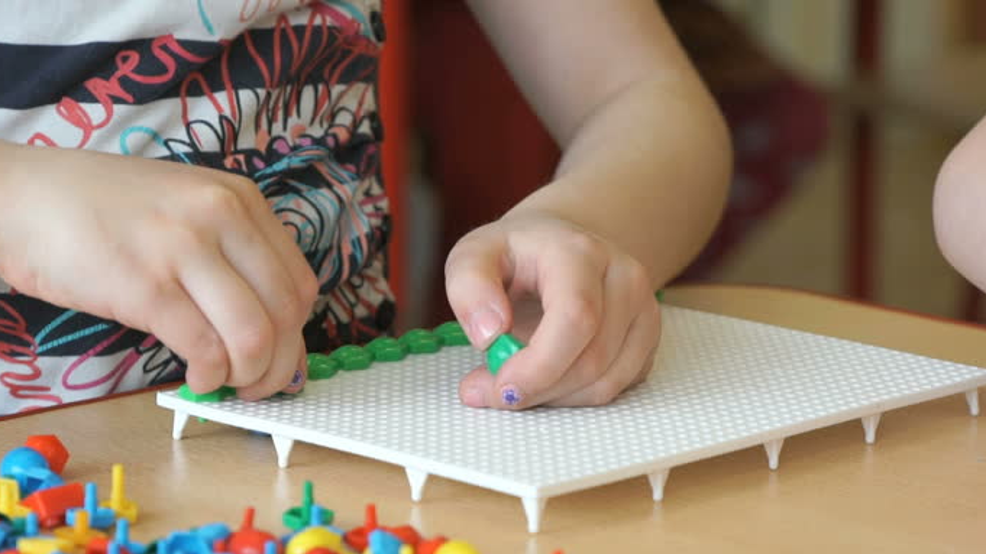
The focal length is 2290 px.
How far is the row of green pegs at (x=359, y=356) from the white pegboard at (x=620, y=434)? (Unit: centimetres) 12.2
